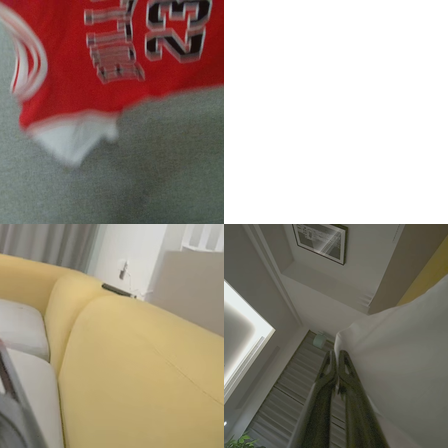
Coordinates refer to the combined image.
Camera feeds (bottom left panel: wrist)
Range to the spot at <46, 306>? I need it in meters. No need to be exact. 2.58 meters.
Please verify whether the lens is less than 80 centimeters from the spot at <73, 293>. Nope.
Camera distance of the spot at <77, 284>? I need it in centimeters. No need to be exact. 185 centimeters.
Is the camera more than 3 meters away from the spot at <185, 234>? Nope.
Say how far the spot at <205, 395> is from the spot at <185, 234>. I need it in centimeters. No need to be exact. 119 centimeters.
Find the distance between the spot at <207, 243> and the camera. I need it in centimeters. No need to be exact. 168 centimeters.
